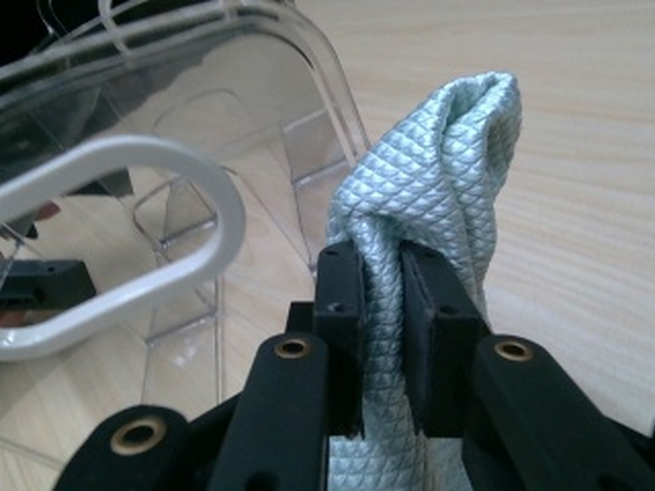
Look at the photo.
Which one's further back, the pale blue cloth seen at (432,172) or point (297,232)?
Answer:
point (297,232)
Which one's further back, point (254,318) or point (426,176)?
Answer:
point (254,318)
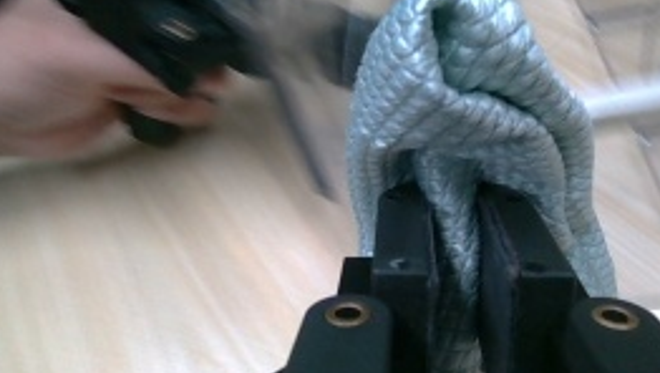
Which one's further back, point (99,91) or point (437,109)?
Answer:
point (99,91)
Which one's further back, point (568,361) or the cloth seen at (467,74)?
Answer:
the cloth seen at (467,74)
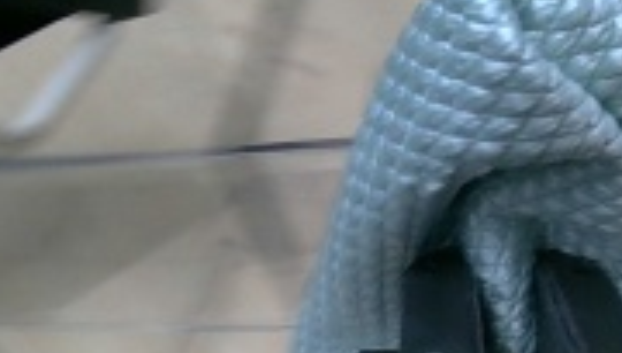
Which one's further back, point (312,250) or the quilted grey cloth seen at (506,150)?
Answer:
point (312,250)
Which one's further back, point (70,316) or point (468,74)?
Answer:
point (70,316)
